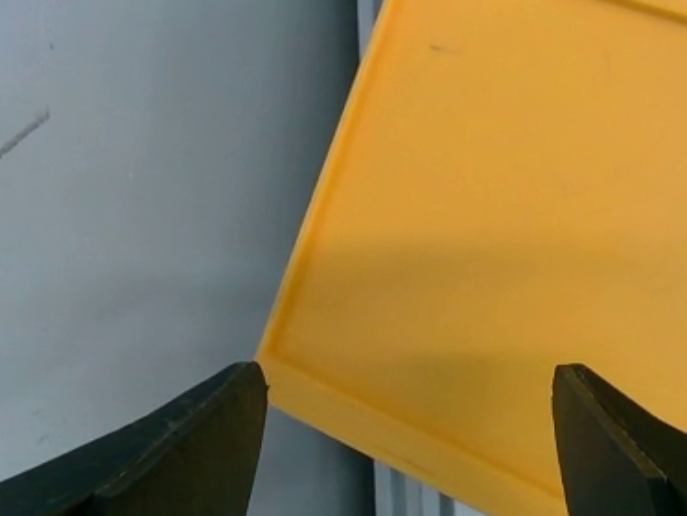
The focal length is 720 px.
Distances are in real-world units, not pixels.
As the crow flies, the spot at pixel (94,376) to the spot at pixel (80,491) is 23.6cm.
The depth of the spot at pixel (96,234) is 31.5cm.
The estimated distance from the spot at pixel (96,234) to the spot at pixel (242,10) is 16.2cm.
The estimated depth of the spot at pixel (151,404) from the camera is 33.6cm.
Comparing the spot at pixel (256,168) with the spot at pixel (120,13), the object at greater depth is the spot at pixel (256,168).
